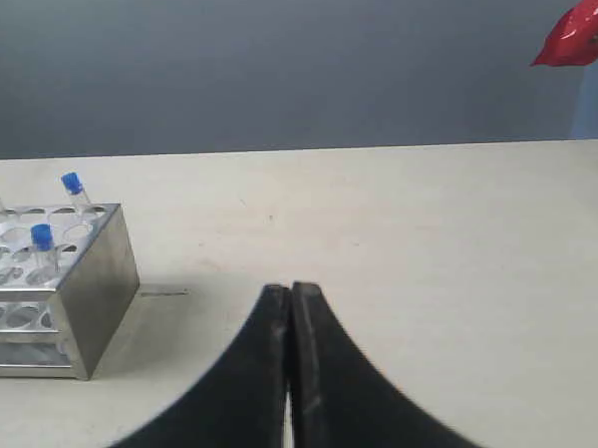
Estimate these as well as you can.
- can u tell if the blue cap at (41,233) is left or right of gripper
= left
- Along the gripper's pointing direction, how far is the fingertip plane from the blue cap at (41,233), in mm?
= 206
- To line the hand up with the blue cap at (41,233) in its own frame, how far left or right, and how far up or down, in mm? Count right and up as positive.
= [-168, -75]
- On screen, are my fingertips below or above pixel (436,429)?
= above
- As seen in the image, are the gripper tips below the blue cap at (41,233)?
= yes
